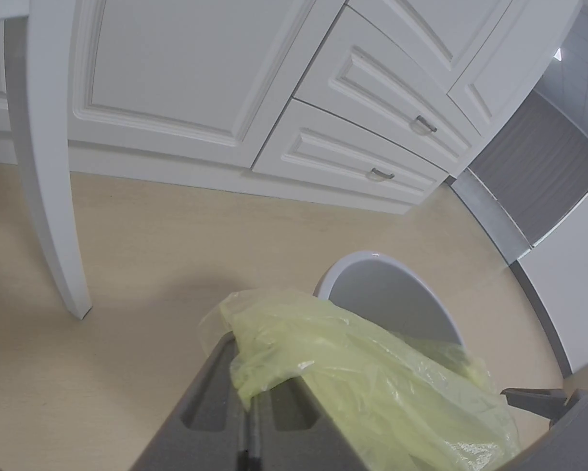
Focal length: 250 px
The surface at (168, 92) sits 12 in from the camera.
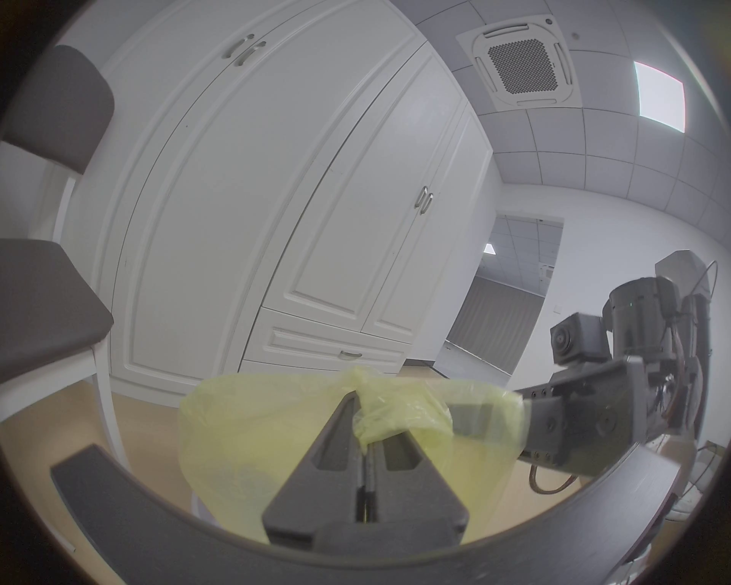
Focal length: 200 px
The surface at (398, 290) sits 33 in from the camera.
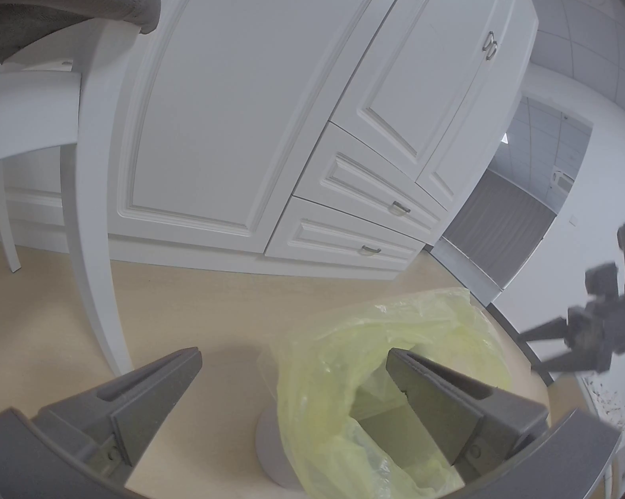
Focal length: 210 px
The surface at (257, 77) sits 11 in from the camera.
